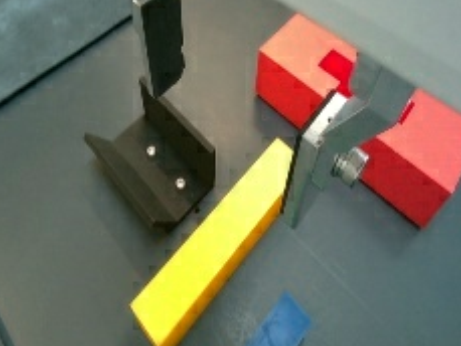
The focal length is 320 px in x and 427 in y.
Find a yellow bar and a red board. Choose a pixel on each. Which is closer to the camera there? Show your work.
Yellow bar: at (194, 274), depth: about 27.4 cm
Red board: at (415, 163), depth: about 30.2 cm
Compare the depths: 27.4 < 30.2
Closer: yellow bar
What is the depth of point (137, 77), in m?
0.438
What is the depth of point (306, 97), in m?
0.359
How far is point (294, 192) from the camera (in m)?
0.130
